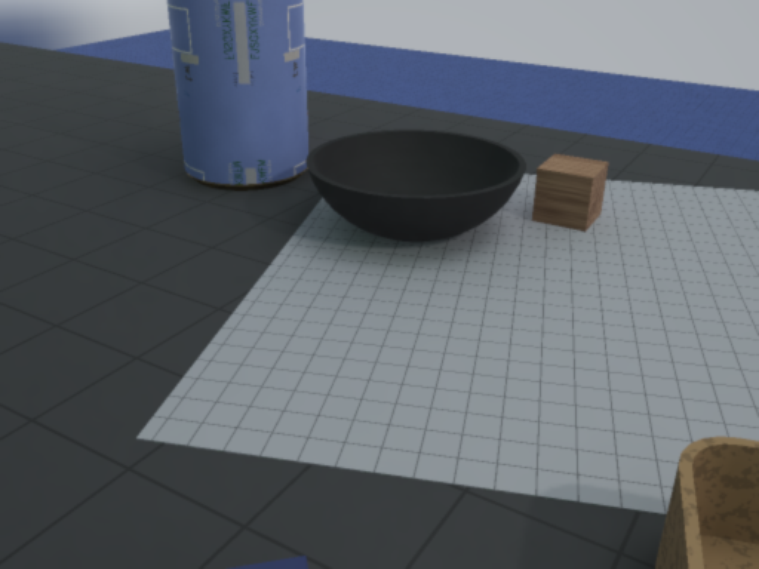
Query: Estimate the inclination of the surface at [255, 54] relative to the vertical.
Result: 0°
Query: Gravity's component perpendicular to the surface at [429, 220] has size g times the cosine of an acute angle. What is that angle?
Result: 59°
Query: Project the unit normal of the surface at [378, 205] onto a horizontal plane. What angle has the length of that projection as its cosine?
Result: 20°
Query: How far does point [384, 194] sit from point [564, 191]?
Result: 4 inches
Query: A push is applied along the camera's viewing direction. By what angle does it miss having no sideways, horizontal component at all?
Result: 63°
